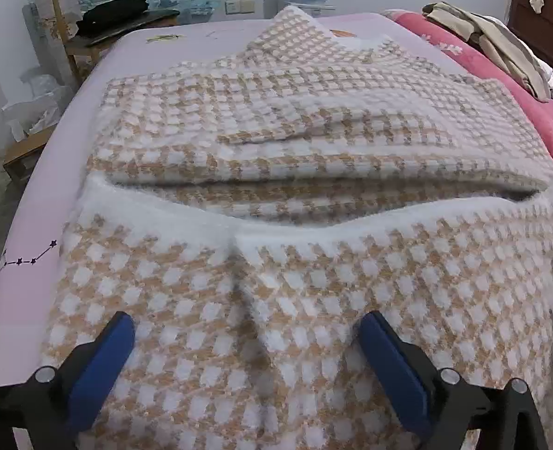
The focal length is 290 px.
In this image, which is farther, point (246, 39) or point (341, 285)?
point (246, 39)

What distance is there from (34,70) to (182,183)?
1656 millimetres

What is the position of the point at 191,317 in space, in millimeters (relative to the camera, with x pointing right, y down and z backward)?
(-33, 37, -106)

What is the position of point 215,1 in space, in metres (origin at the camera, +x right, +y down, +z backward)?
(-0.291, -1.247, -1.198)

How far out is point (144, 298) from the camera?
0.346ft

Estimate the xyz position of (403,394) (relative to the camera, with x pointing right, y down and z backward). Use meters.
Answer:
(0.040, 0.050, -0.070)

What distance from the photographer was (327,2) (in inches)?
49.06

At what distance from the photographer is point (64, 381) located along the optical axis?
5.5cm

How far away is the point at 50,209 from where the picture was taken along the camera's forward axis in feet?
0.496

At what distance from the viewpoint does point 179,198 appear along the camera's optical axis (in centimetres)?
13.3

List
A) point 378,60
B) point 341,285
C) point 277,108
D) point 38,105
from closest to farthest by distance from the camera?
point 341,285 < point 277,108 < point 378,60 < point 38,105

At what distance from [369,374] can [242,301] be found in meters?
0.058

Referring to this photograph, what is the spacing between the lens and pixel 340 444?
78 mm

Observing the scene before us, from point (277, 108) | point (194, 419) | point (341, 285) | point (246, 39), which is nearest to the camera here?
point (194, 419)

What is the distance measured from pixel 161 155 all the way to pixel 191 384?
0.341 feet

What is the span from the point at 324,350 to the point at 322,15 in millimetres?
1694

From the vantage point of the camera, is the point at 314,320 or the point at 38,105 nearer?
the point at 314,320

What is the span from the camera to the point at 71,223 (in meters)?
0.108

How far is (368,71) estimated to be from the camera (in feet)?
0.718

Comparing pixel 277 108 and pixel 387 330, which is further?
pixel 277 108

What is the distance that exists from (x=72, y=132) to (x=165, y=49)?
0.678 ft

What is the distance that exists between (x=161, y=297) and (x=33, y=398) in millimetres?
68

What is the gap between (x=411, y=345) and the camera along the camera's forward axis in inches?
3.21
